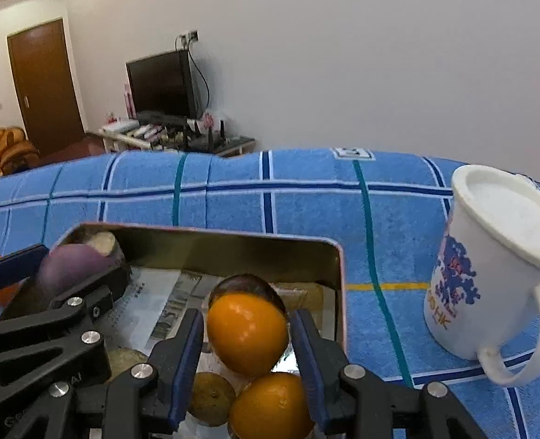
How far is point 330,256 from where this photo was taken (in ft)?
0.566

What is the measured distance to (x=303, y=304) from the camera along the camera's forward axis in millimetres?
181

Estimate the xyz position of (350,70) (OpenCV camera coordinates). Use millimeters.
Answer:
(334, -608, 1022)

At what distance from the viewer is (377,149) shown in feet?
3.630

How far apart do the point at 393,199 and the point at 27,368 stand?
0.250 metres

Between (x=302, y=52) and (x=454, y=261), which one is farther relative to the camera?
(x=302, y=52)

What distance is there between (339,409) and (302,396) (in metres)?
0.048

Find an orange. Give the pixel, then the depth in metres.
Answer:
(247, 332), 0.105 metres

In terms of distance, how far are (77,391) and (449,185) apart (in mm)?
290

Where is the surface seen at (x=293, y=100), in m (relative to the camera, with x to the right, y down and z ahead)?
(0.117, -0.566, 1.270)

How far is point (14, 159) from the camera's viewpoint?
2.154 metres

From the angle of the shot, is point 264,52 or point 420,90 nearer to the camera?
point 420,90

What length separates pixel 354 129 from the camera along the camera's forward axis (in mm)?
1144

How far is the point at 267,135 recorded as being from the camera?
1471mm

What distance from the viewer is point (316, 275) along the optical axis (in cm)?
18.7

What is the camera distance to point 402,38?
2.665 feet

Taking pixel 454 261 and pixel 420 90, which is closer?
pixel 454 261

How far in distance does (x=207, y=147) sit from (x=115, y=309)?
1.271 m
